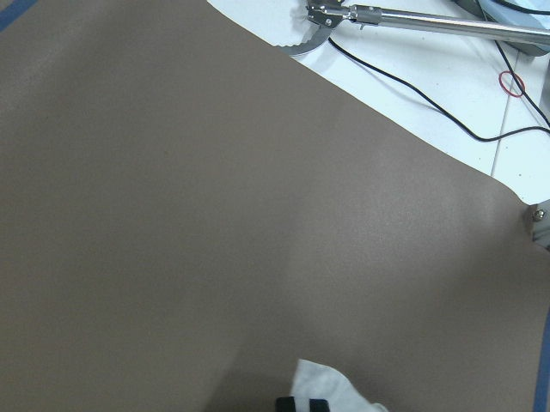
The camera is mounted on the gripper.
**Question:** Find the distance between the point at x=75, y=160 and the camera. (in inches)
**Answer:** It's about 8.5 inches away.

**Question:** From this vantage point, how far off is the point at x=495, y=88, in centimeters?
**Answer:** Roughly 51.5 centimeters from the viewpoint.

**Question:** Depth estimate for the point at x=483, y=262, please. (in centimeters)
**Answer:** It's about 27.4 centimeters away.

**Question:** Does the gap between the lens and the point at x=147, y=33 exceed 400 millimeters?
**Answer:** nope

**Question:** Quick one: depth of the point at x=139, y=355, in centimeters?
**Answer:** Estimated at 19.1 centimeters.

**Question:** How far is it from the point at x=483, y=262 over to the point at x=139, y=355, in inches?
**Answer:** I get 8.9 inches.

